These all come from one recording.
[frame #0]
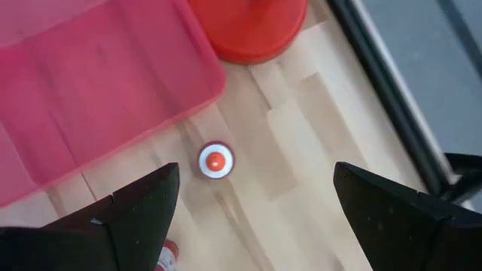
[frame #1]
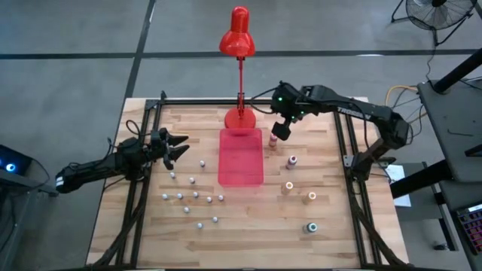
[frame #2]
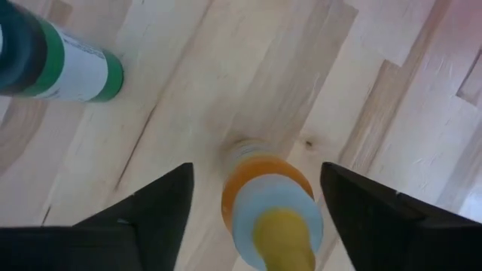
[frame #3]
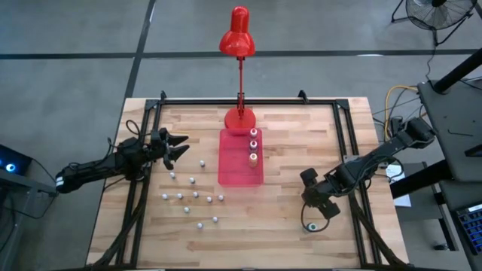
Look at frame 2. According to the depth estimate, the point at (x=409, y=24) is sixteen centimetres from the camera.
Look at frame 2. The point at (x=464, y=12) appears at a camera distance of sixteen centimetres.
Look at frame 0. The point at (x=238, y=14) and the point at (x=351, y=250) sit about thirty-one centimetres from each other.
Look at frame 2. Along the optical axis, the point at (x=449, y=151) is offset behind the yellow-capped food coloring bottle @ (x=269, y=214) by ten centimetres.
